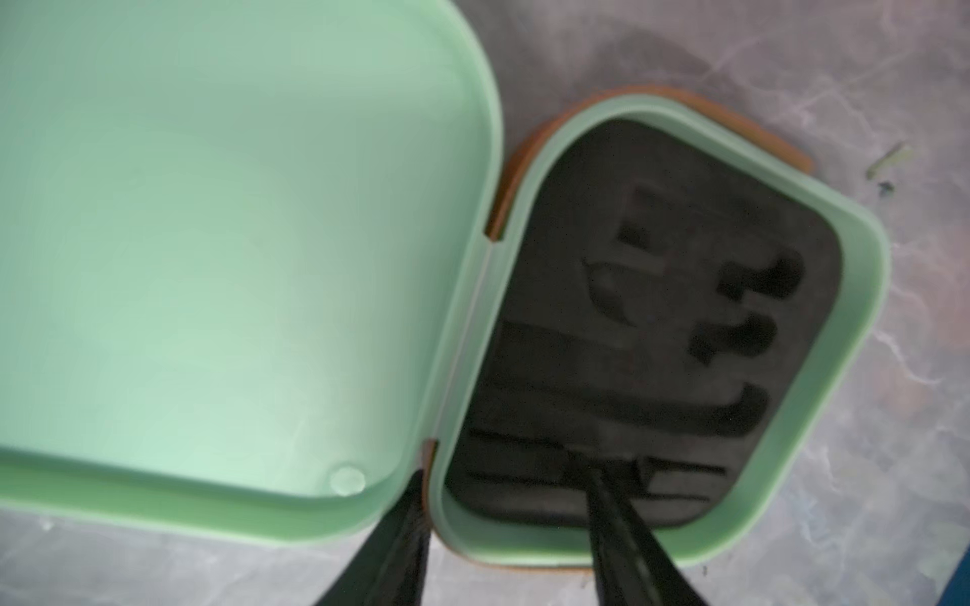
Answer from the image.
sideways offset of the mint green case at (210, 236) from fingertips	Left by 0.059 m
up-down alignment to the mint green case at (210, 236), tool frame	Up by 0.067 m
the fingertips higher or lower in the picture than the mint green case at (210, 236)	Lower
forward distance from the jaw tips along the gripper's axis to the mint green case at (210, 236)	0.006 m
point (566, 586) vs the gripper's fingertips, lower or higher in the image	Lower
